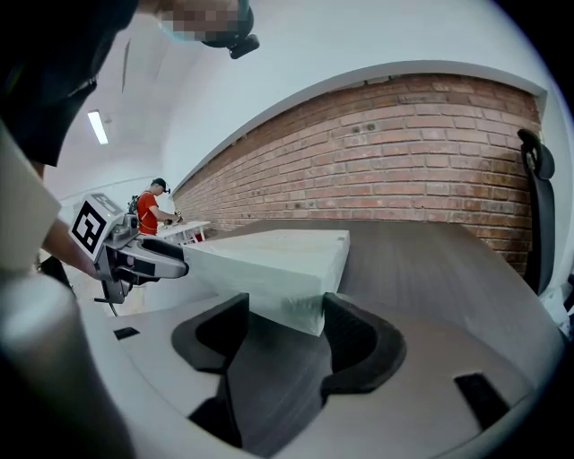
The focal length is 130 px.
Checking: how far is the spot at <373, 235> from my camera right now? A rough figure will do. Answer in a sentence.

It's about 44 cm away.

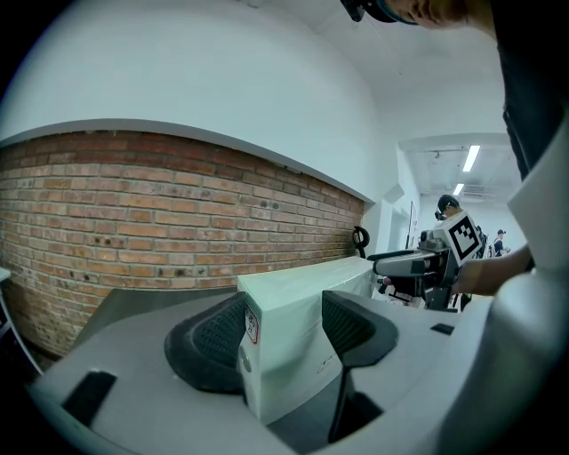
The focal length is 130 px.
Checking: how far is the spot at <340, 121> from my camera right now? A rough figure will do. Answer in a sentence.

It's about 79 cm away.

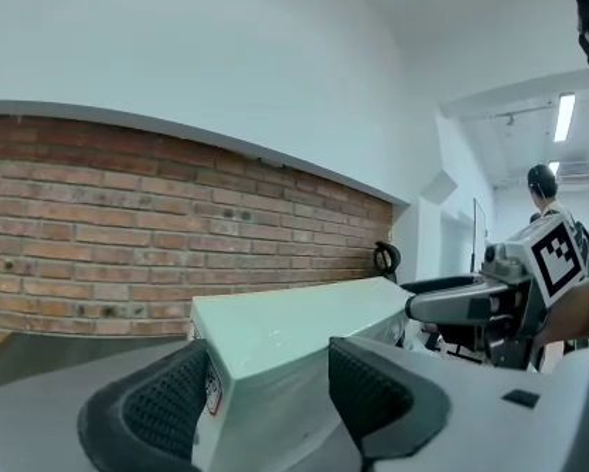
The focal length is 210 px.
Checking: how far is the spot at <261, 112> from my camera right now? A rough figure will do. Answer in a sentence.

It's about 67 cm away.

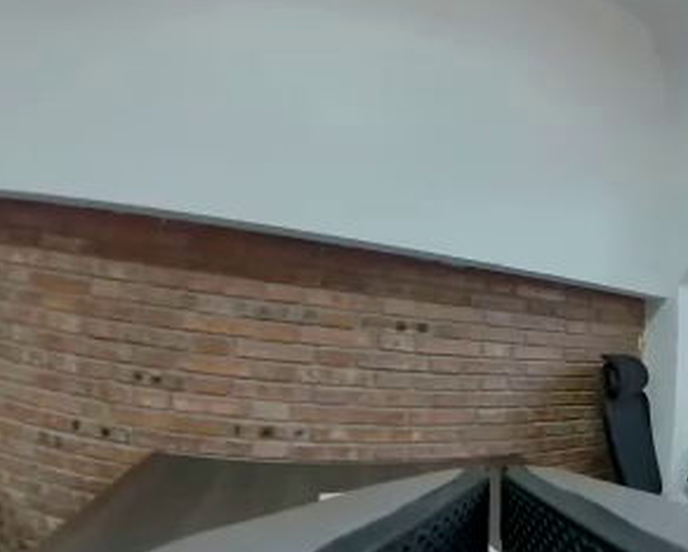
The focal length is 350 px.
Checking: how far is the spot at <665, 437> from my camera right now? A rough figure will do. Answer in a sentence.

It's about 95 cm away.

